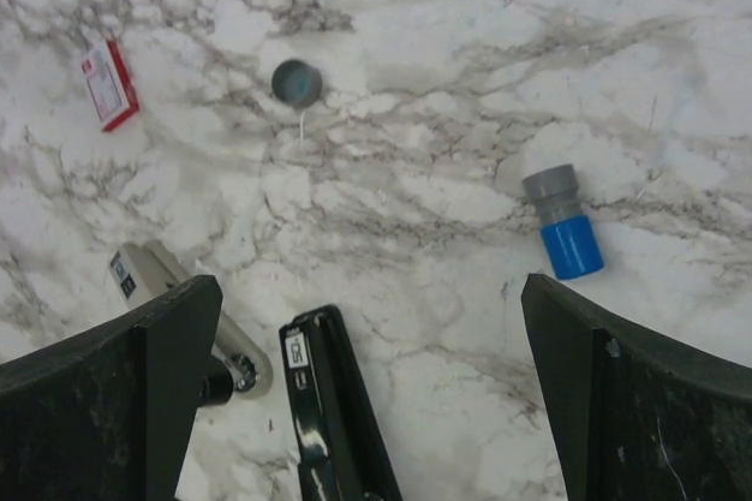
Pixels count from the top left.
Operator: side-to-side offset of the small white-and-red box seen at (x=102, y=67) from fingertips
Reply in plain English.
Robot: Looks like 23.5 centimeters to the left.
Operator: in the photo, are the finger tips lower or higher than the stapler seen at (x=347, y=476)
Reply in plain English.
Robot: The finger tips are higher in the photo.
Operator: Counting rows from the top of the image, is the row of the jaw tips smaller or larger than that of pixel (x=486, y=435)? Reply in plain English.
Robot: The row number is smaller for the jaw tips.
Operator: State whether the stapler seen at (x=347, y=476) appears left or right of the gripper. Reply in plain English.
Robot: Left!
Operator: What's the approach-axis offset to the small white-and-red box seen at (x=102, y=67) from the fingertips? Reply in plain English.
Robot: Still 29.3 centimeters.
